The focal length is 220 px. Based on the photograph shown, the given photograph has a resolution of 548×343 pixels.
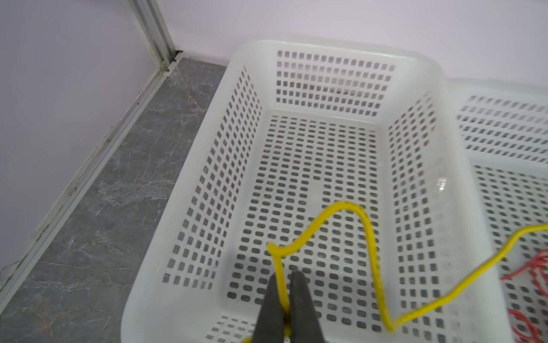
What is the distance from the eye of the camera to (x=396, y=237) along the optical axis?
25.5 cm

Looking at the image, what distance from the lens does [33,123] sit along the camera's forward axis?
0.290m

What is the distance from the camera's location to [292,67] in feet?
1.034

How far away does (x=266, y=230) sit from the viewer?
0.922 ft

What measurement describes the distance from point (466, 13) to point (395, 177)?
0.771 ft

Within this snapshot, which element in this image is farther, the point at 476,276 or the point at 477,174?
the point at 477,174

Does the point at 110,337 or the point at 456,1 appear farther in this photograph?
the point at 456,1

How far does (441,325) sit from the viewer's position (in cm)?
18.0

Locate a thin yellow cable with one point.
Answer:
[371,240]

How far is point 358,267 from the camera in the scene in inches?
10.06

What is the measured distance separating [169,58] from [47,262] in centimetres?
38.0

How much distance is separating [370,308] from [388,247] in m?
0.067

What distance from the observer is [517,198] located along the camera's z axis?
299 mm

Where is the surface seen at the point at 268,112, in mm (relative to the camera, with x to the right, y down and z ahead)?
(-8, -91, 362)

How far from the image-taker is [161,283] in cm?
18.1

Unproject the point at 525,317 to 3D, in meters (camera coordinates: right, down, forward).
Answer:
(0.273, 0.147, 0.234)

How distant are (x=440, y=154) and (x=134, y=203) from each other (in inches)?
14.72

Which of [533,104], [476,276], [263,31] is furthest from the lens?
[263,31]
